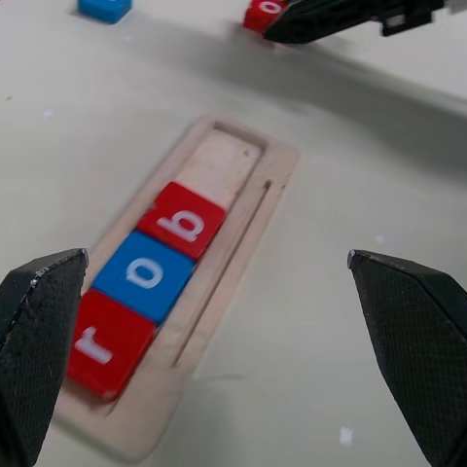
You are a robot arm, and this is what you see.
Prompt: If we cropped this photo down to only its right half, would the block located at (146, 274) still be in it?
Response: No

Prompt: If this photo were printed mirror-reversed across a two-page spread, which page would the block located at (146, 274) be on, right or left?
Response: Right

